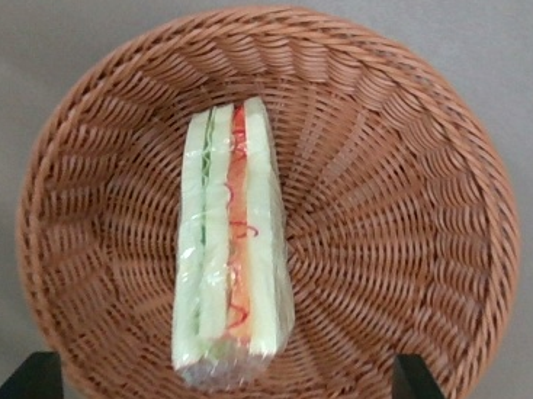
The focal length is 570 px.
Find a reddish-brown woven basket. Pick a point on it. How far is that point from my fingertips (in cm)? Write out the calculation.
Where the fingertips would meet: pixel (232, 361), depth ~ 16.3 cm
Reddish-brown woven basket: pixel (388, 190), depth ~ 35.3 cm
Ahead = object depth - fingertip depth = 35.3 - 16.3 = 19.0 cm
Right of the fingertips ~ 8.4 cm
Down from the fingertips ~ -4.7 cm
Straight-line distance = sqrt(ahead**2 + right**2 + down**2) = sqrt(19.0**2 + 8.4**2 + (-4.7)**2) = 21.3 cm
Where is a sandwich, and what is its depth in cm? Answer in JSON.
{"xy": [230, 244], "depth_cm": 27.9}
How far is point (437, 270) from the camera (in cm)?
35.7
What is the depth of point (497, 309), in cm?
32.2
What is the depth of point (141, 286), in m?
0.381
